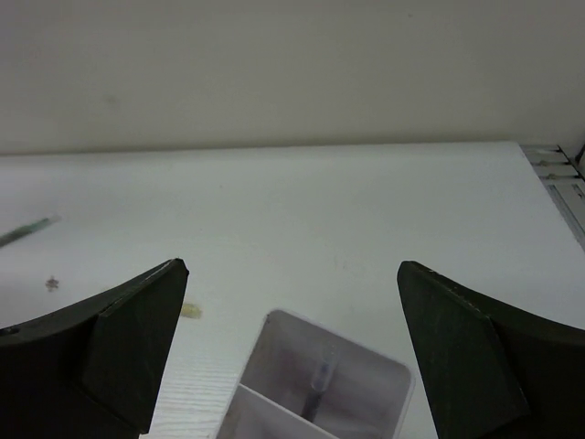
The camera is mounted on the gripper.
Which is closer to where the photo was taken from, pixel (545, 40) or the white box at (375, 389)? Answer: The white box at (375, 389).
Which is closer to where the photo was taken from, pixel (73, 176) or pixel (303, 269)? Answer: Pixel (303, 269).
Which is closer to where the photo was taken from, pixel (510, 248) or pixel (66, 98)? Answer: Pixel (510, 248).
